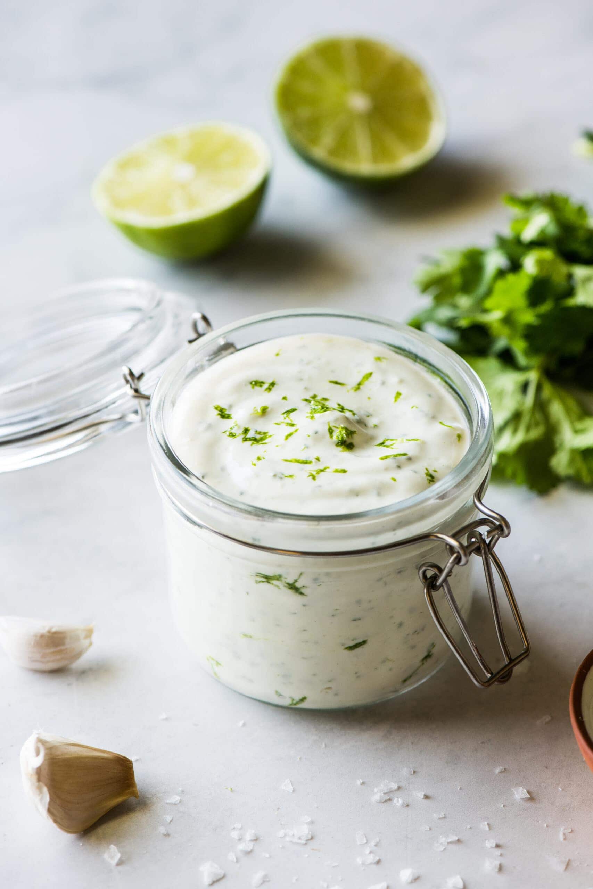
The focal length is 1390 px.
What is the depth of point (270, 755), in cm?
36.4
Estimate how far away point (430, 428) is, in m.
0.36
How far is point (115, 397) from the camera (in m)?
0.40
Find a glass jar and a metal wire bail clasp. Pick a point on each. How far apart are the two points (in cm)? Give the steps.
Glass jar: pixel (324, 564), depth ≈ 33.2 cm
Metal wire bail clasp: pixel (487, 557), depth ≈ 34.6 cm
Gap across the image ≈ 4.1 cm
Depth gap = 34.6 - 33.2 = 1.4 cm
Total distance = sqrt(gap across the image^2 + depth gap^2) = sqrt(4.1^2 + 1.4^2) = 4.3 cm
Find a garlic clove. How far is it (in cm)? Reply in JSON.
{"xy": [74, 780], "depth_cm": 34.5}
